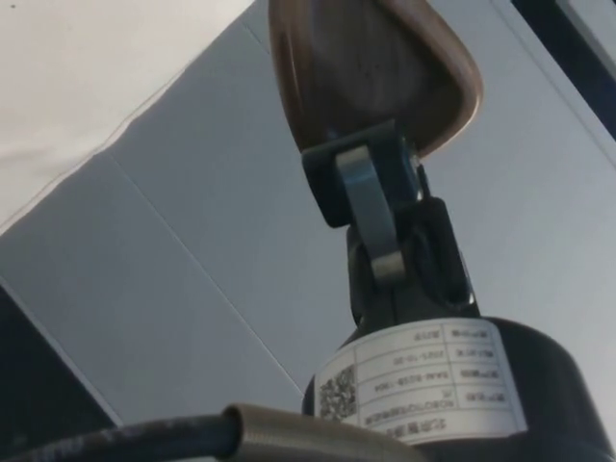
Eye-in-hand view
(1) the depth at the surface at [488, 256]?
Solution: It's 1158 mm away.
(2) the depth at the surface at [479, 127]?
Solution: It's 1090 mm away.
(3) the depth at the surface at [496, 220]?
Solution: It's 1135 mm away.
(4) the depth at the surface at [199, 326]?
Solution: It's 1379 mm away.
(5) the depth at the surface at [141, 131]?
Solution: It's 1274 mm away.
(6) the depth at the surface at [585, 46]?
Solution: It's 1082 mm away.
(7) Is the surface at [294, 300] at less than 500 mm from the camera?
Solution: No
